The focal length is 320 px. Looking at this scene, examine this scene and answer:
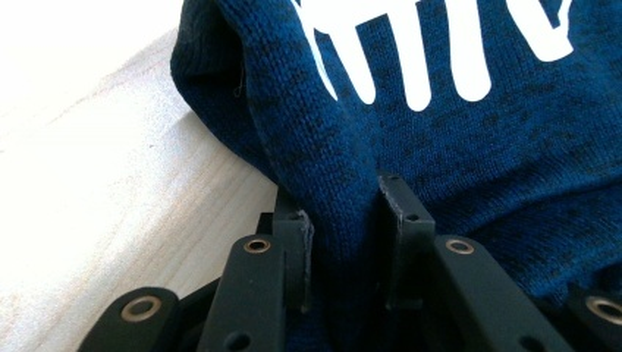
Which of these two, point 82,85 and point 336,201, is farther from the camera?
point 82,85

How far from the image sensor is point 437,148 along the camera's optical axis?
3.92 inches

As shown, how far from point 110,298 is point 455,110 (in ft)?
0.389

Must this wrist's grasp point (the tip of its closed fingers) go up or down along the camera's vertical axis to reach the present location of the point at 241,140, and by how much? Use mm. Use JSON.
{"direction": "up", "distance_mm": 18}

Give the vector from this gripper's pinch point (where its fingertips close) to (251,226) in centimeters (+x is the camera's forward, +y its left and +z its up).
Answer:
(-0.3, 3.0, -1.0)

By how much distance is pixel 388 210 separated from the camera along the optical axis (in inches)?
3.15

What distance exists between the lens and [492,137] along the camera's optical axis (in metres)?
0.103

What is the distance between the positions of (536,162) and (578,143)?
1.8cm

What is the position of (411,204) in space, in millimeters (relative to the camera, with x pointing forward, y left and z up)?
(79, -25, -7)

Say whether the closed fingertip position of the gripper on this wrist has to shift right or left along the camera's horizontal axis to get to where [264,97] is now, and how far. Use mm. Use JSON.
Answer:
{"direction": "left", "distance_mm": 20}

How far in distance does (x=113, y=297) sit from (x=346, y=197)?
74mm

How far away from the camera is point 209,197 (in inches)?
4.22

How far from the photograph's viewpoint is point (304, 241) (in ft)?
0.250

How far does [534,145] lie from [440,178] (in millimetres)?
36

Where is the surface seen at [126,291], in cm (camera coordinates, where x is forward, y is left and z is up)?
(9.4, 5.5, -3.4)

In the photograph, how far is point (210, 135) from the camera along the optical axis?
0.104m

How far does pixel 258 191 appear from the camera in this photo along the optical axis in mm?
110

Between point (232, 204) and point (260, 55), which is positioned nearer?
point (260, 55)

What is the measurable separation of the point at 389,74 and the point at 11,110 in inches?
4.41

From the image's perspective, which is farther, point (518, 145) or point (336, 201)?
point (518, 145)

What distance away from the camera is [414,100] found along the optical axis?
0.098 metres

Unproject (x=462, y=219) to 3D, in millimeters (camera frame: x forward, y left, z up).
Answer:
(96, -46, -13)

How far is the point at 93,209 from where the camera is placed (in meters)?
0.095

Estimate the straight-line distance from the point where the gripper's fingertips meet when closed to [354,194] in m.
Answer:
0.035

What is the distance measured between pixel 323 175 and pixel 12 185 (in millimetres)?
88
